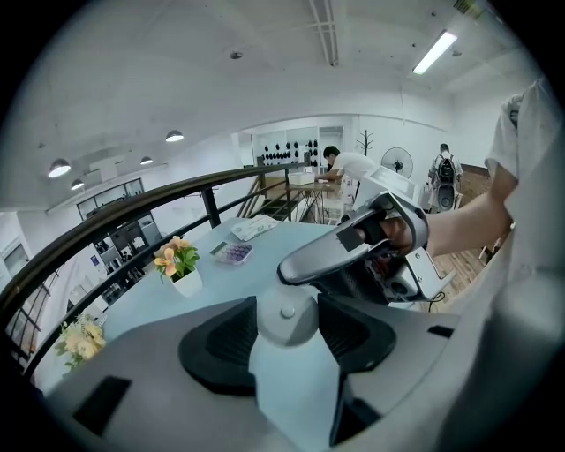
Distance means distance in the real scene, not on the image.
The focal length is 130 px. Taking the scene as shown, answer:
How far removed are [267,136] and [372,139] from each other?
3.68 m

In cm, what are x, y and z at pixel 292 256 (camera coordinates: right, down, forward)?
(0.6, 2.3, 11.0)

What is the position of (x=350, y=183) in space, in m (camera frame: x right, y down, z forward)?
(1.615, -1.147, 3.042)

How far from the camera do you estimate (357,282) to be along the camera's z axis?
5.03 inches

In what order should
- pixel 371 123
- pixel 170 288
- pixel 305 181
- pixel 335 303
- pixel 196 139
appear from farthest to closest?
pixel 196 139, pixel 371 123, pixel 305 181, pixel 170 288, pixel 335 303

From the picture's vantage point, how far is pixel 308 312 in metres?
0.09

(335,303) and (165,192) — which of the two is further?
(165,192)

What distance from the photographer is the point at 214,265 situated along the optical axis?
0.39m

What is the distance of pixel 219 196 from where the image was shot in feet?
8.13

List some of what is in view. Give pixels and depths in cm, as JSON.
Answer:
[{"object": "tape measure", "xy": [282, 328], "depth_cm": 8.3}]

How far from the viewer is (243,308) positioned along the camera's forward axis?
74 mm

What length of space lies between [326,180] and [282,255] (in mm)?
1737

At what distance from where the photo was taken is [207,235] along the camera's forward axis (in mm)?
578

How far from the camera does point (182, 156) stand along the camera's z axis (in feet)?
13.43

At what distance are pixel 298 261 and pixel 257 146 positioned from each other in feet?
18.23

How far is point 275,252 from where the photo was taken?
0.44 meters

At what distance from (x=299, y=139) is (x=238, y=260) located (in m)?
5.06

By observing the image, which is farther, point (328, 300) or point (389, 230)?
point (389, 230)
